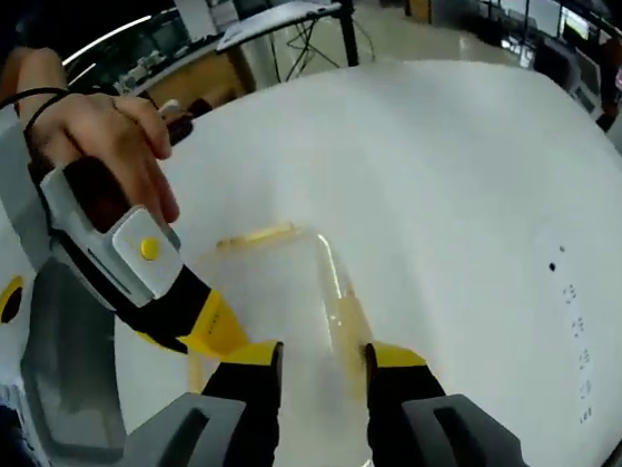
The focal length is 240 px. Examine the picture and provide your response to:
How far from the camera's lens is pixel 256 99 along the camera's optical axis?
1.380 ft

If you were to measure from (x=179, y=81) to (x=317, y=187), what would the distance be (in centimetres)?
189.8

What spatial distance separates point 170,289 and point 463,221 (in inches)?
9.83

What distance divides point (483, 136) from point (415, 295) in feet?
0.85

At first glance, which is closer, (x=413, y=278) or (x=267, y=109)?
(x=413, y=278)

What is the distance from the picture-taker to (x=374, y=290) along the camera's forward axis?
19.8 centimetres

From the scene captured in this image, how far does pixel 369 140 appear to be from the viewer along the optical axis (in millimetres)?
286

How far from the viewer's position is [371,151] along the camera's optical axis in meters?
0.28

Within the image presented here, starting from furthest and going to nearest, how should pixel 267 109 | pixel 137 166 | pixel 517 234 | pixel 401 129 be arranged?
pixel 267 109 → pixel 401 129 → pixel 517 234 → pixel 137 166

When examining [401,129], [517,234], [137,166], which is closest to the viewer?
[137,166]

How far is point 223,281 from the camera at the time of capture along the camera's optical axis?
9.35 inches

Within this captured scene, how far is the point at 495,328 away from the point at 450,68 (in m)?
0.53

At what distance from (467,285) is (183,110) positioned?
1.06 m

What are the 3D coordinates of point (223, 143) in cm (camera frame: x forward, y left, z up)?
(36.5, 15.1, 15.5)

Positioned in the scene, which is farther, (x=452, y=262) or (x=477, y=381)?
(x=452, y=262)

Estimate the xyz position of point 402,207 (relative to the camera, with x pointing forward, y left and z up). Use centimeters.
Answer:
(23.0, -9.4, 2.7)

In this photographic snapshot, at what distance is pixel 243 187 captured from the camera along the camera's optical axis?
0.969ft

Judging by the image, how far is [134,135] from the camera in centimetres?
7.7

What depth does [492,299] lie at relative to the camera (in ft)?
0.54

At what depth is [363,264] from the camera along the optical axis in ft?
0.69

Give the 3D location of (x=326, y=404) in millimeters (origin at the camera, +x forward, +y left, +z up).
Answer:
(160, -12, -142)

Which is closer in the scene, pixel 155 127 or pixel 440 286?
pixel 155 127

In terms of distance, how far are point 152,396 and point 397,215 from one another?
0.36m
